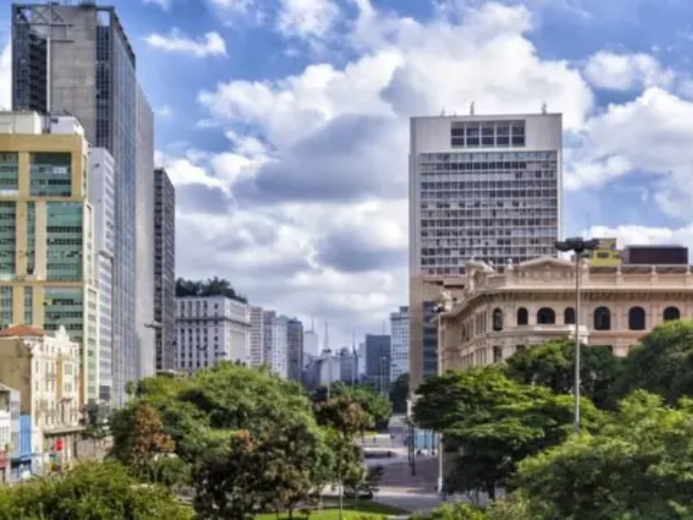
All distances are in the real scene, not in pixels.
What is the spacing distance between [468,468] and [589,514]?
34.9 m

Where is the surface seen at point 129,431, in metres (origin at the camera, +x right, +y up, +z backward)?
(-12.33, -9.71, -69.82)

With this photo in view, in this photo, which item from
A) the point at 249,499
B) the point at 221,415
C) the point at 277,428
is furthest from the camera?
the point at 221,415

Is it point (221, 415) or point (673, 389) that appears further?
point (221, 415)

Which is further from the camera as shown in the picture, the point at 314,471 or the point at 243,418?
the point at 243,418

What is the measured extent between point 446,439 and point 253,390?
561 inches

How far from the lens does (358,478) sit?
225 ft

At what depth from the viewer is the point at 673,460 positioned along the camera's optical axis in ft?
88.8

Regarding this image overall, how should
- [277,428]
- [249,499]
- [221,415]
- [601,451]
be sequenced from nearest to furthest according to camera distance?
[601,451] → [249,499] → [277,428] → [221,415]

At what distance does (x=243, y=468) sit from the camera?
49953 mm

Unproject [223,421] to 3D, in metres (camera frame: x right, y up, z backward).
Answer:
(-7.56, -9.85, -75.27)

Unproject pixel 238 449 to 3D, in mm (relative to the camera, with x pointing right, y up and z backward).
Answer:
(-4433, -7825, -50675)

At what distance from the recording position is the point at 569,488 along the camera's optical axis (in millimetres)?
28930

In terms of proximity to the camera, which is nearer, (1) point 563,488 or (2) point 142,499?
(1) point 563,488

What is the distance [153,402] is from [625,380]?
2836cm

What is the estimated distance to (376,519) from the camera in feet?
170

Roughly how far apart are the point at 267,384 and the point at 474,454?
19629 mm

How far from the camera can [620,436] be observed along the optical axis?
97.8 ft

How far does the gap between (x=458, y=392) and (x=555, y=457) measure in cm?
4216

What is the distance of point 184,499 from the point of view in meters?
73.9

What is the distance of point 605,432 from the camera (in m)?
31.7

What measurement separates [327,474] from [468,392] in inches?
416

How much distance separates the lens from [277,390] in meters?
78.6
